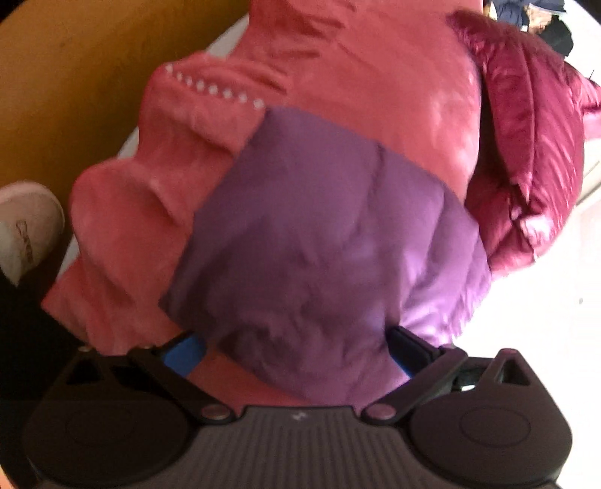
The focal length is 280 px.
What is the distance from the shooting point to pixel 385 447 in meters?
0.049

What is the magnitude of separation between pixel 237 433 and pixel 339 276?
8.3 centimetres

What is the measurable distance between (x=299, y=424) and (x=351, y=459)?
15mm

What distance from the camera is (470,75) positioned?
0.183 metres

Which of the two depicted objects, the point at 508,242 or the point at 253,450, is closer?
the point at 253,450

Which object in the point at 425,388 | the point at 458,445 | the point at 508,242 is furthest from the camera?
the point at 508,242

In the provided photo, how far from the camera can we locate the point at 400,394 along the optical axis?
67 millimetres

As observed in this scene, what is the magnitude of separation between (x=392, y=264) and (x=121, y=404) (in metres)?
0.119

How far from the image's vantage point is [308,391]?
126 mm

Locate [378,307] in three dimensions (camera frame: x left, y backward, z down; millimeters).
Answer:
(-38, -123, 20)

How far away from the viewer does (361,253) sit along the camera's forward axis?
0.407 ft

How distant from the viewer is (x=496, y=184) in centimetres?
23.3

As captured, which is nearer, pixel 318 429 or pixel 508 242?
pixel 318 429

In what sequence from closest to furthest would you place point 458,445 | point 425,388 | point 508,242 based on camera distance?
point 458,445 < point 425,388 < point 508,242

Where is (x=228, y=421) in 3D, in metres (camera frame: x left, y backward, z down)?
(0.016, -0.060, 0.039)

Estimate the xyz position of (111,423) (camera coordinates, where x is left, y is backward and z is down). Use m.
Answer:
(0.044, -0.049, 0.039)

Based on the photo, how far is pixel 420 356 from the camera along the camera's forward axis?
0.323 feet

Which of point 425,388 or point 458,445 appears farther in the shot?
point 425,388

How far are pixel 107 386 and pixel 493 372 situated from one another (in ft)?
0.376

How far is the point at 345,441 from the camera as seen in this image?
2.04 inches

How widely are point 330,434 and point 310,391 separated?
7.6 cm

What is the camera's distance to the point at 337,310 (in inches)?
4.86
